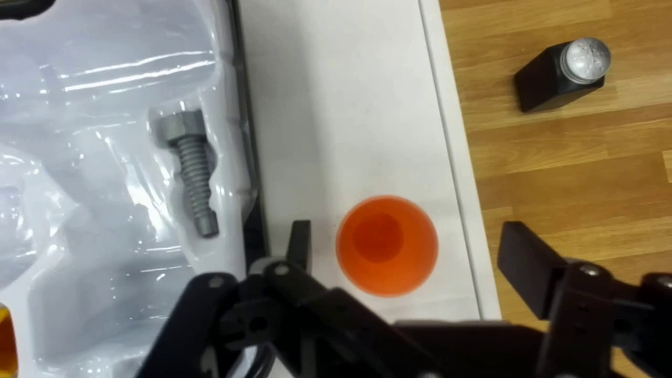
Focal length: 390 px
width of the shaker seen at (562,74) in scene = 4.3 centimetres
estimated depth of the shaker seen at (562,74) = 26.3 centimetres
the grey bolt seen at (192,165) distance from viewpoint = 16.4 centimetres
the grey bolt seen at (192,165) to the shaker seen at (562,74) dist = 24.7 centimetres
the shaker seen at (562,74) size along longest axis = 6.9 centimetres
